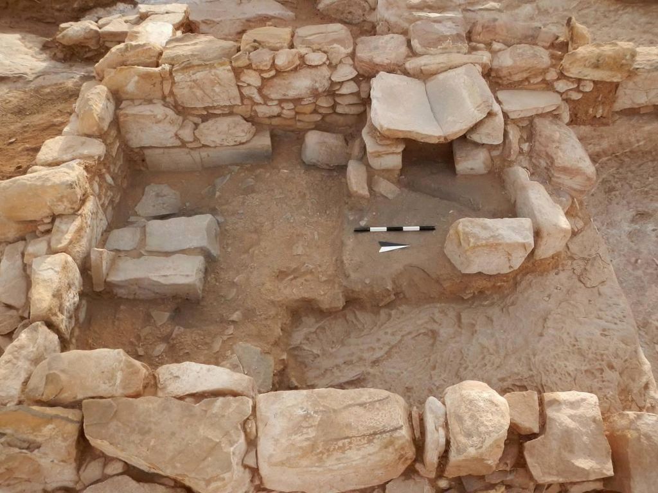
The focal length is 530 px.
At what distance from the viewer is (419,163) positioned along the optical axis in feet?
15.3

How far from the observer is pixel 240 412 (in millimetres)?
2754

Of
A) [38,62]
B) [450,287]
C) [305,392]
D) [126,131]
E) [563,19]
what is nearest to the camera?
[305,392]

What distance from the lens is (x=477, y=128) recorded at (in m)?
4.32

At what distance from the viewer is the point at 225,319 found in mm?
3916

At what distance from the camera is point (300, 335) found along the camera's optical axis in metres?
4.04

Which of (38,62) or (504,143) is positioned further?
(38,62)

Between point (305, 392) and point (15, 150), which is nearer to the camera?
point (305, 392)

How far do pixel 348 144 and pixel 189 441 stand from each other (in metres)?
3.15

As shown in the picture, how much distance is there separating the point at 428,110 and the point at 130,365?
2994mm

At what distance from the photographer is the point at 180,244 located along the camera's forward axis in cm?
418

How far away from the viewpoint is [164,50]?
4.88 metres

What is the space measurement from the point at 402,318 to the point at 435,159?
153cm

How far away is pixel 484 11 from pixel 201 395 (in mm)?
4465

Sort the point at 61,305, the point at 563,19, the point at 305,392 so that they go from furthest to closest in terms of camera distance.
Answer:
1. the point at 563,19
2. the point at 61,305
3. the point at 305,392

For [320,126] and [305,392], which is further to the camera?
[320,126]

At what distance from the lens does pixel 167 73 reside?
462cm

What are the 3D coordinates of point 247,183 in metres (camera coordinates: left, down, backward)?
(0.75, -0.57, -4.83)

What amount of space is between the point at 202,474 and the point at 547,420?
181 centimetres

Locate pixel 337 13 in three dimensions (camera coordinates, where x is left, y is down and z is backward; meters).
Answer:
(-0.09, -2.73, -6.16)

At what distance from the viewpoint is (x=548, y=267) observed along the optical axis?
419 cm

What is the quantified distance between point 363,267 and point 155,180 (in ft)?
7.31

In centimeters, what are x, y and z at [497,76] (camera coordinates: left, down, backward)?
(-151, -152, -470)
